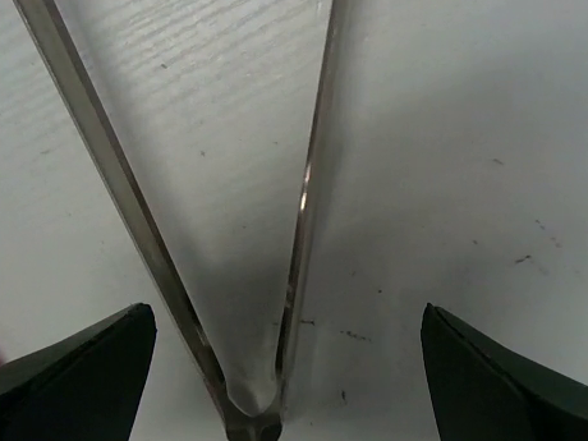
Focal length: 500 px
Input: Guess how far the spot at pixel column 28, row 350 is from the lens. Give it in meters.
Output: Looks like 0.180 meters.
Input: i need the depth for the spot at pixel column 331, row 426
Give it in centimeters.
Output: It's roughly 19.1 centimeters from the lens.
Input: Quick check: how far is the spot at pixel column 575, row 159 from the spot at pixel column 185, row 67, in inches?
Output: That's roughly 5.1 inches.
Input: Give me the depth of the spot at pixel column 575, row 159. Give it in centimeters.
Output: 16.5 centimeters, roughly.
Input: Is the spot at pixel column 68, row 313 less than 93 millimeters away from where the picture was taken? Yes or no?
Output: no
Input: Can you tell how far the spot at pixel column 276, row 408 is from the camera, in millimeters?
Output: That's 188 millimeters.
